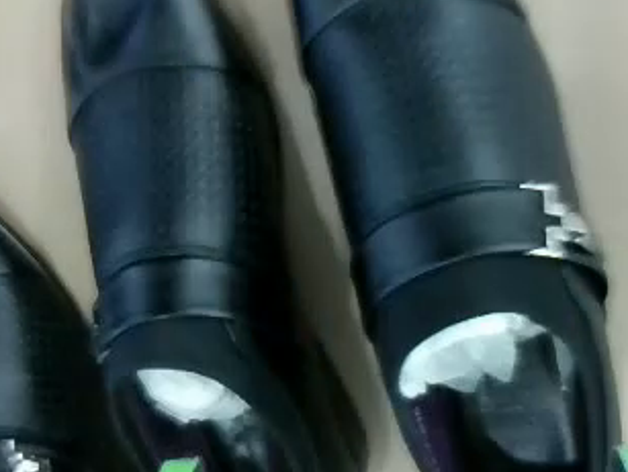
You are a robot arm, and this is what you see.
* **greater camera distance (the spot at (592,205), the spot at (37,117)):** spot at (37,117)
* **deeper of the spot at (199,266) and the spot at (350,413):** spot at (350,413)
* **viewer distance to the spot at (46,325) (centimetres):** 33.4
* **the spot at (244,176) depth estimate (centimetres):** 26.9
